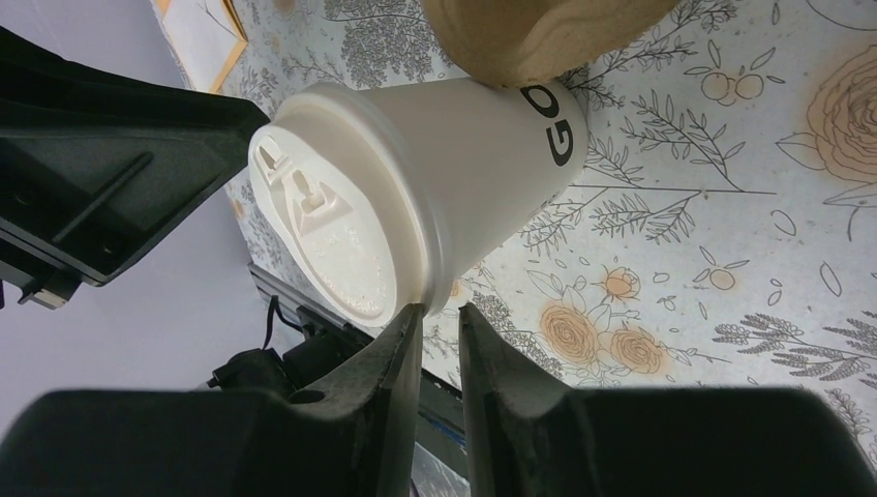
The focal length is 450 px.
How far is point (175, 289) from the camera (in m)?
0.705
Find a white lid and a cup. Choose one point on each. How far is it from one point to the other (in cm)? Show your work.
White lid: at (330, 196), depth ≈ 14.5 cm
Cup: at (403, 173), depth ≈ 13.0 cm
Offset across the image ≈ 2.6 cm
Depth offset = 14.5 − 13.0 = 1.5 cm
Total distance = √(offset across the image² + depth offset²) = √(2.6² + 1.5²) = 3.0 cm
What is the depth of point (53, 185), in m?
0.160
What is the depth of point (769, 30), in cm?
14.0
